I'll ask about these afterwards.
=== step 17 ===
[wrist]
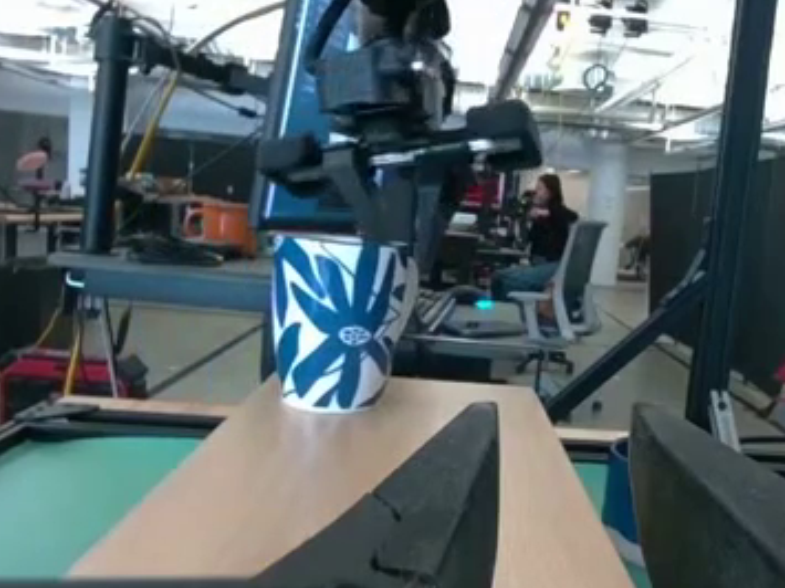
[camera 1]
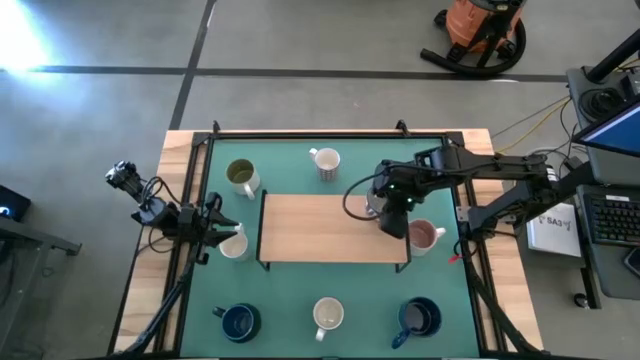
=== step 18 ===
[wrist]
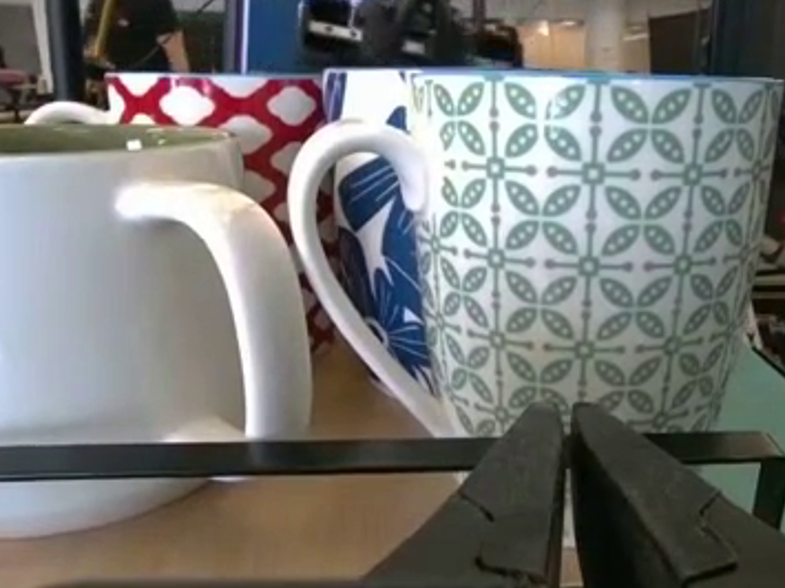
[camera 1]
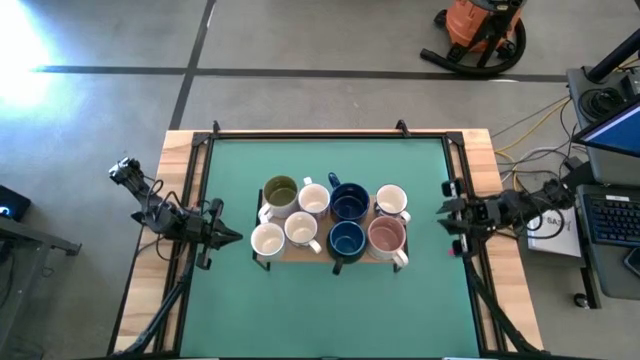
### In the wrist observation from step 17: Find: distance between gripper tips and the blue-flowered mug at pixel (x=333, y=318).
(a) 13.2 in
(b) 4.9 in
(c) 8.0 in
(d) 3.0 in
a

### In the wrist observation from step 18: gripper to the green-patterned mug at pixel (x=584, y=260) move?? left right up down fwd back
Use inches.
right: 0.2 in / up: 0.6 in / forward: 1.5 in

